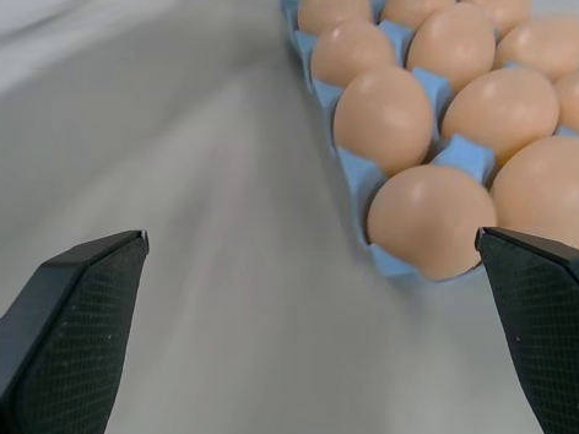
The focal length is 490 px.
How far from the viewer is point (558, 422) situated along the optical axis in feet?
0.24

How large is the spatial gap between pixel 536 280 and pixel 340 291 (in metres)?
0.11

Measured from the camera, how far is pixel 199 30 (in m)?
0.32

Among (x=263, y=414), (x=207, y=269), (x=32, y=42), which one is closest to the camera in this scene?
(x=263, y=414)

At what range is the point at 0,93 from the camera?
0.27 meters

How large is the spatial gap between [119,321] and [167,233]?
0.12 m

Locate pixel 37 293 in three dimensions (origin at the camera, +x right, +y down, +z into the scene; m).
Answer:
(-0.036, 0.011, 0.069)

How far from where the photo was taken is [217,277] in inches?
7.28

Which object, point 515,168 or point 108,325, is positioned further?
point 515,168

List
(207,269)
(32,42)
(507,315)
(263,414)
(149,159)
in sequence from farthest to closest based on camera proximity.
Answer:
(32,42), (149,159), (207,269), (263,414), (507,315)

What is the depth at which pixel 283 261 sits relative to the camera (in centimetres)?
19.1

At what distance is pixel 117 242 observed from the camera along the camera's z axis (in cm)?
9.0

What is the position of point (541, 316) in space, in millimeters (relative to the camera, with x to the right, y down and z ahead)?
(41, 16, 79)

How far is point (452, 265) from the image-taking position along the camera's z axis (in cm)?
15.8

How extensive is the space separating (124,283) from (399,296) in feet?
0.39

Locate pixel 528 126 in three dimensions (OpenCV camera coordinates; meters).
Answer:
(0.092, -0.035, 0.186)

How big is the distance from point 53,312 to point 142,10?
1.051ft

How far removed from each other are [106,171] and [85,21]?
15.9cm

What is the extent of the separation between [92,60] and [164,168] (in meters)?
0.11

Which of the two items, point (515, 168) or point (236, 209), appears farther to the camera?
point (236, 209)

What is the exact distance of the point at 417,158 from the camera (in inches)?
7.70

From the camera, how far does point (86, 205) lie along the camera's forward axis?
0.21 meters
